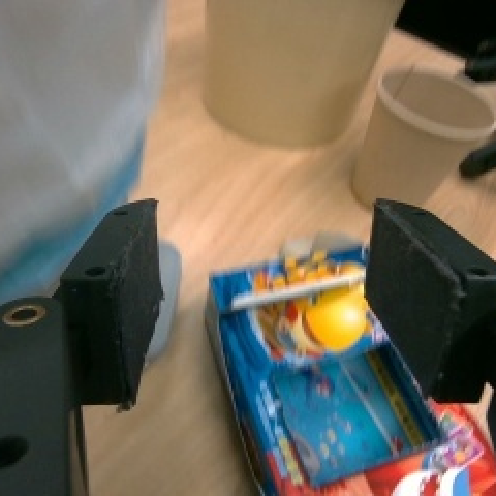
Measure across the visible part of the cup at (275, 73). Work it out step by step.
Actual span ≈ 12.2 cm
Endpoints: (205, 73), (370, 73)
Span in pixels = 370 - 205 = 165 px
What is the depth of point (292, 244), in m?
0.294
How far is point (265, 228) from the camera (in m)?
0.301
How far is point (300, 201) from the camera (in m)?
0.322
